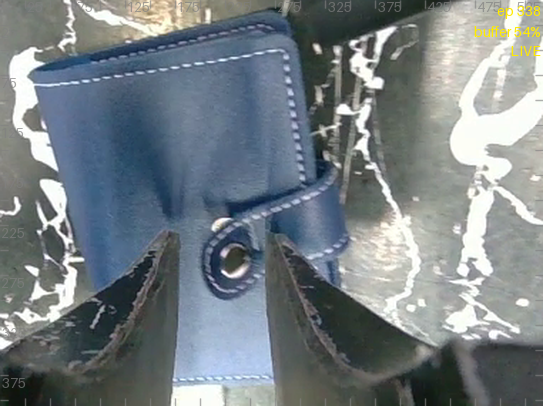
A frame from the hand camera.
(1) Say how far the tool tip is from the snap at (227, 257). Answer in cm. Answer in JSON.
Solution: {"estimate_cm": 0.3}
